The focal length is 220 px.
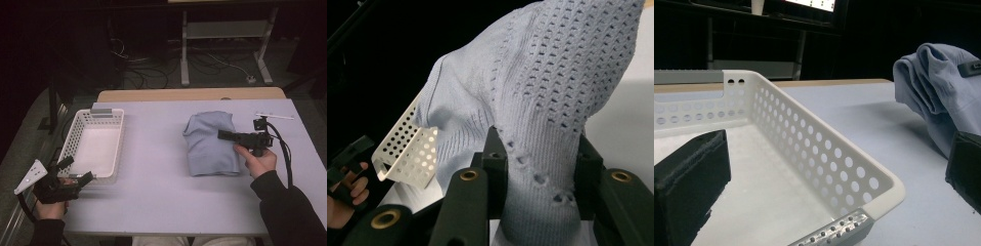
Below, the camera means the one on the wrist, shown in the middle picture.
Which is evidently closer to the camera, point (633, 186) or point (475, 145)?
point (633, 186)

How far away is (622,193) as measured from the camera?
0.191 feet

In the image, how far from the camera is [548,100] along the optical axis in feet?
0.24

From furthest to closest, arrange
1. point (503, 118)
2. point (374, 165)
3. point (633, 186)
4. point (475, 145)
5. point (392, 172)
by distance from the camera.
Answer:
point (374, 165)
point (392, 172)
point (475, 145)
point (503, 118)
point (633, 186)

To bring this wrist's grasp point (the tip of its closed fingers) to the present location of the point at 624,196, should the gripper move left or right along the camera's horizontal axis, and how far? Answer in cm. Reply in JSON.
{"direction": "right", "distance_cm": 1.8}

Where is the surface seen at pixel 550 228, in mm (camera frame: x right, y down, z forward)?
(19, 34, 69)

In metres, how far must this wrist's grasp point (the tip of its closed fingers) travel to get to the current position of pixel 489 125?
0.02

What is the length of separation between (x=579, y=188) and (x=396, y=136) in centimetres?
51.1

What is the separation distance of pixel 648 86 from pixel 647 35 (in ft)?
0.27

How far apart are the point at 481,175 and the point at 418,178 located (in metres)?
0.36

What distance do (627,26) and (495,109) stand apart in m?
0.05

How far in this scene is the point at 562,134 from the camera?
0.244ft

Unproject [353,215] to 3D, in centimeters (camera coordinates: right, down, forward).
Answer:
(-26.9, 18.2, 45.9)

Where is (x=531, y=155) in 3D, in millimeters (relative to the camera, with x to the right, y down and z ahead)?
(14, 11, 74)

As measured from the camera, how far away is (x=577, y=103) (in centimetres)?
7.3

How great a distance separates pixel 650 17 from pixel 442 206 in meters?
0.33

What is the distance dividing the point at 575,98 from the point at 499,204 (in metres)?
0.04

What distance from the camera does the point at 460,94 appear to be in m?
0.13

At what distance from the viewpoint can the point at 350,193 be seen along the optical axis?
44.6 cm

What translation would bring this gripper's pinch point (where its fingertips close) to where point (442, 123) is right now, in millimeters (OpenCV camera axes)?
(-51, -6, 45)

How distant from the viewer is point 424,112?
165 millimetres

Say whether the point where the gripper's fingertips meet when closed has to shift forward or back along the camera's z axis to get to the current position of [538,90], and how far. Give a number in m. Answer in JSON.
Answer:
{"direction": "back", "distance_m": 0.036}

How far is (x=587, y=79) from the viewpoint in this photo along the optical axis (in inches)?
2.85

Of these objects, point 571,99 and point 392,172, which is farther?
point 392,172

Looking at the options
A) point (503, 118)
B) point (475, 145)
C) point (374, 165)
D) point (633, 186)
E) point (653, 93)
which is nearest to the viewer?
point (633, 186)

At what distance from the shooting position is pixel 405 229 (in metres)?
0.05
